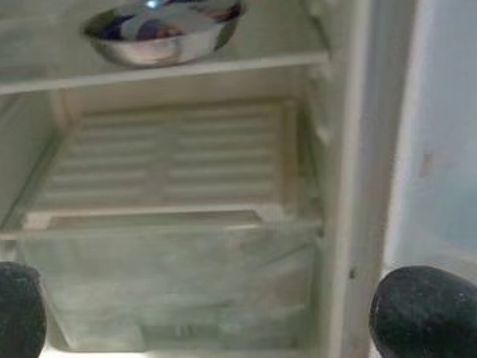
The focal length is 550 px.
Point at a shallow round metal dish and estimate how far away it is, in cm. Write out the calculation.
Position in the image: (177, 27)
Edge pixels: (90, 42), (238, 19)
Apparent span = √((238 - 90)² + (42 - 19)²) = 150 px
True span ≈ 13.5 cm
Depth = focal length · true span / apparent span = 550 · 13.5 / 150 = 49.5 cm
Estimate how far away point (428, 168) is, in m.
0.281
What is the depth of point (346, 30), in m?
0.432
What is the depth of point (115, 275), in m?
0.670
